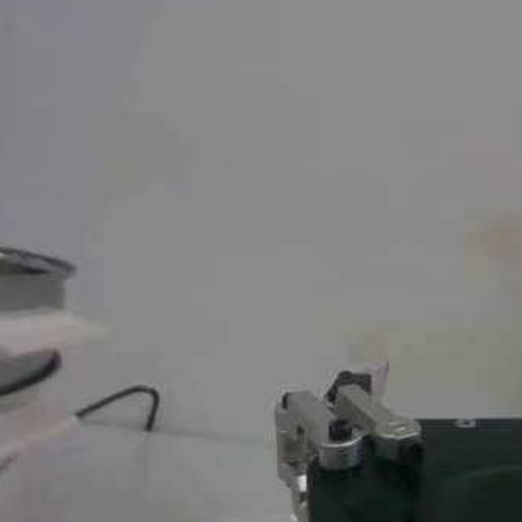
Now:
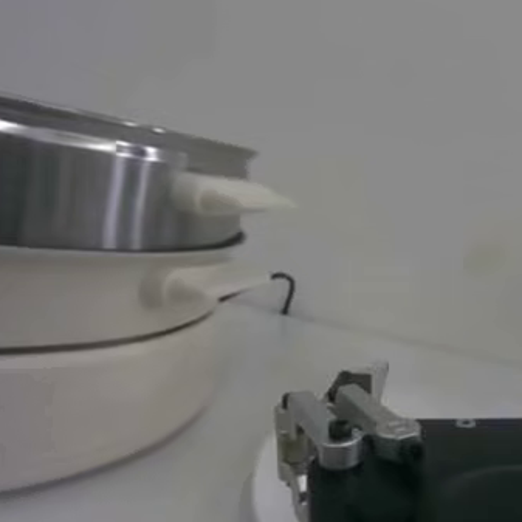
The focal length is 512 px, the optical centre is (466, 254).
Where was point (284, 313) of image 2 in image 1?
[147, 429]
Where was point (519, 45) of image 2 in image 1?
[398, 136]
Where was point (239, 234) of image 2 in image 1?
[50, 364]
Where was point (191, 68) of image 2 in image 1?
[39, 165]
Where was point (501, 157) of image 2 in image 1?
[385, 247]
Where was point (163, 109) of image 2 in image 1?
[3, 209]
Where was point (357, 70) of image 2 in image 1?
[229, 164]
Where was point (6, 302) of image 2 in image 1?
out of view
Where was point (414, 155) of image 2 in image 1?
[293, 249]
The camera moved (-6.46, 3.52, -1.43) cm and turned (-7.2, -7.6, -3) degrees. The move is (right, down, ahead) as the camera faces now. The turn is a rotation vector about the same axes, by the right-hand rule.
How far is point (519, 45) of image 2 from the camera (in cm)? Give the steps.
Same point in image 1: (398, 136)
Lens distortion: small
Corrected for the turn = (398, 136) rotated by (7.2, 7.6, 3) degrees = (473, 65)
Shift in x = 473 − 519 = -46 px
Pixels from centre = 473 − 466 = 7 px
Depth = (focal length × move right − pixels from centre × move ahead) / shift = (512 × (-6.46) − 7 × (-1.43)) / (-46) = (-3307.52 − (-10.01)) / (-46) = -3297.51 / (-46) = 71.7 cm
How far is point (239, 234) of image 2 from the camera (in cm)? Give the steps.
Same point in image 1: (50, 364)
Lens distortion: too large to triangulate
Depth ≈ 41.0 cm
